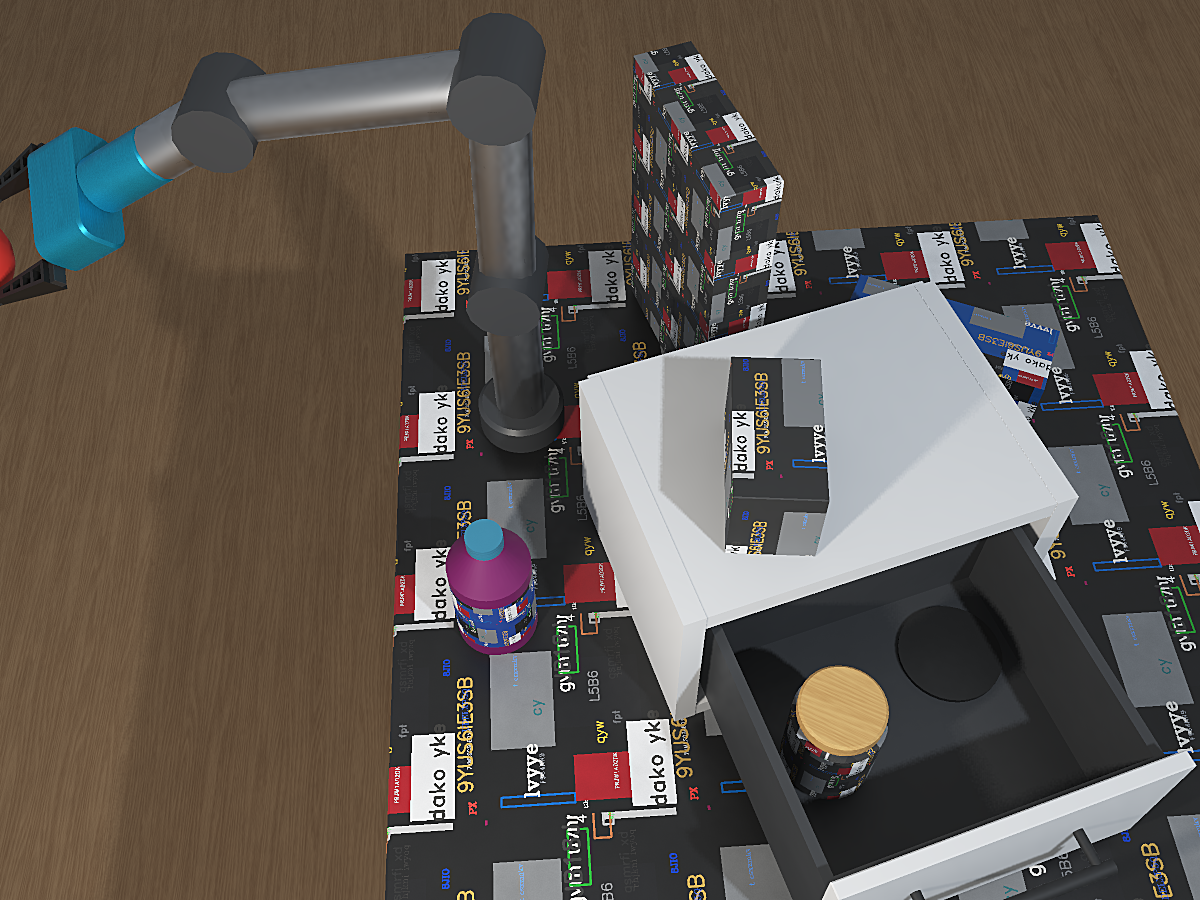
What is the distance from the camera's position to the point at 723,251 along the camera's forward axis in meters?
1.014

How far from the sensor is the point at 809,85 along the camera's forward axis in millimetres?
2751

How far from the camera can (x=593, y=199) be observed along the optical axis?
2.561 m

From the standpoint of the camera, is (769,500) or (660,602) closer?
(769,500)

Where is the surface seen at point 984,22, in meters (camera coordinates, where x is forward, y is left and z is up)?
(2.866, -0.877, 0.976)

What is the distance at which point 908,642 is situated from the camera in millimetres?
1044

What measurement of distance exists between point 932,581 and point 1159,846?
0.263 meters

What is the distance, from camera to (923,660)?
103.4cm

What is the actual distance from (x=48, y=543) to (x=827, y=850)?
1609mm

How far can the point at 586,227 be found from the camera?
2516mm

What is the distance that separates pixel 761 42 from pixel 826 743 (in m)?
2.256

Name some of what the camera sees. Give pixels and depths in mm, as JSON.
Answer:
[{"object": "bottle", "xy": [492, 588], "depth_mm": 985}, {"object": "box", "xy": [775, 457], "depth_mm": 877}]

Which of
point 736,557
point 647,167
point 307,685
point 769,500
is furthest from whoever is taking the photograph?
point 307,685

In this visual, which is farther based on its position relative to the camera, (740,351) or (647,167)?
(647,167)

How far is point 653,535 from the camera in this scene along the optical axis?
93.1 centimetres

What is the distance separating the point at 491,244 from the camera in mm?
978

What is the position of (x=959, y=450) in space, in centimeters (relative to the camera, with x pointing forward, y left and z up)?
(97.1, -27.8, 0.0)

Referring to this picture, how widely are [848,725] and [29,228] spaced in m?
2.203
